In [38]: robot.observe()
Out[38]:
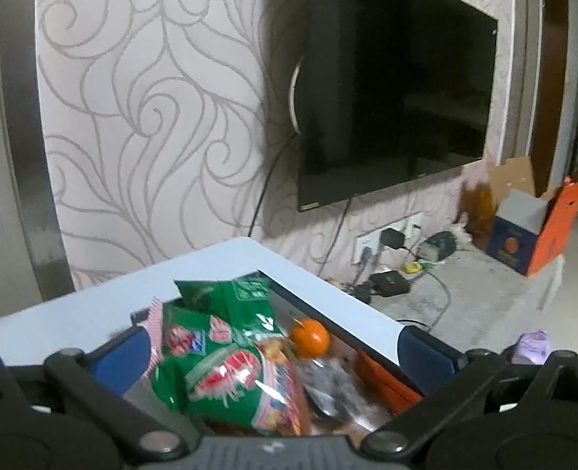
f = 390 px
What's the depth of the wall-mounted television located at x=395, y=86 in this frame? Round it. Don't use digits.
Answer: Eighty-two centimetres.
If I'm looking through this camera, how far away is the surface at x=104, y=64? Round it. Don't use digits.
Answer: Fifty centimetres.
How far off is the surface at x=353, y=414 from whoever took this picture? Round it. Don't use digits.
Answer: Thirty centimetres.
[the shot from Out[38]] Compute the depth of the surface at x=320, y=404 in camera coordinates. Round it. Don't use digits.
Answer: Thirty centimetres.
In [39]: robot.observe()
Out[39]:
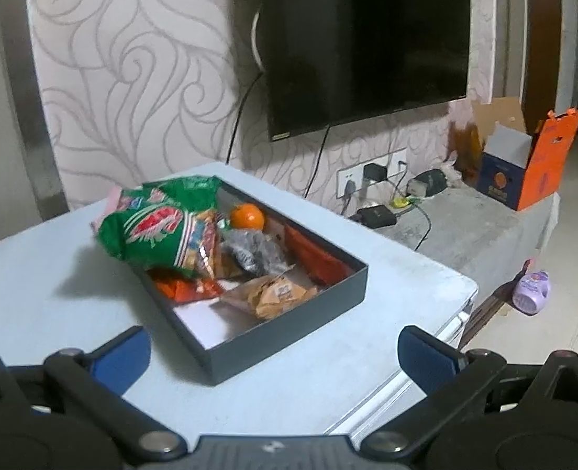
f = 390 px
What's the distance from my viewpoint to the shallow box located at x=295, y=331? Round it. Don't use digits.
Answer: Thirty-two centimetres.
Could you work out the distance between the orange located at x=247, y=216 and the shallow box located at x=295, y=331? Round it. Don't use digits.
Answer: Seventeen centimetres.
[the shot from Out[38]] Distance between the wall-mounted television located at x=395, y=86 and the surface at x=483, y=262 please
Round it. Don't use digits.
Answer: Eighty-one centimetres.
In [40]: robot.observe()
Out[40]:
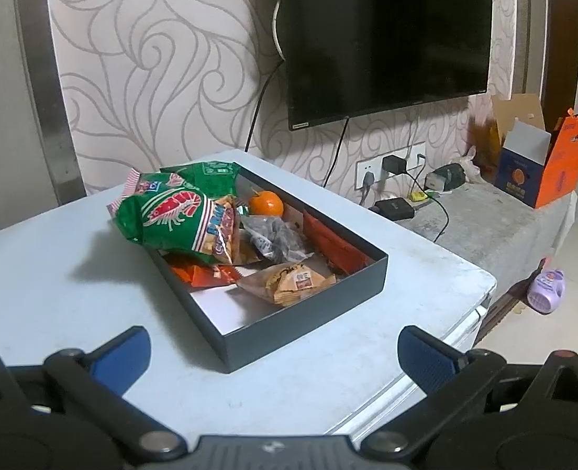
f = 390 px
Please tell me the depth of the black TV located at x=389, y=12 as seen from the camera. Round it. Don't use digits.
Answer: Eighty-three centimetres.
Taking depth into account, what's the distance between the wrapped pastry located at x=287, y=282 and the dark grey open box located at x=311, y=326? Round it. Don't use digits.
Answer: Four centimetres.
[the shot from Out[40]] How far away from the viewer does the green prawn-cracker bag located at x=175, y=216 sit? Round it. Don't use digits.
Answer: Thirty-four centimetres.
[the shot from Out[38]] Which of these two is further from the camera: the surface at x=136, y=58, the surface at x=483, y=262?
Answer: The surface at x=483, y=262.
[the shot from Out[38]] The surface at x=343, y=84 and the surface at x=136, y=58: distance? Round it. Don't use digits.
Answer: Thirty-nine centimetres.
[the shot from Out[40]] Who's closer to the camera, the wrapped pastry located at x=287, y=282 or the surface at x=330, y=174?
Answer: The wrapped pastry located at x=287, y=282.
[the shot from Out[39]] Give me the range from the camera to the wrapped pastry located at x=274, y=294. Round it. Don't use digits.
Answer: Thirty-two centimetres.
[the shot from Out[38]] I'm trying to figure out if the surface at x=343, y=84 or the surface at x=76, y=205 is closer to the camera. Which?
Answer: The surface at x=76, y=205.
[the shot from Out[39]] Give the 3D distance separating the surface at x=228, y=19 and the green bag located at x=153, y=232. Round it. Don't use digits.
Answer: Sixty centimetres.
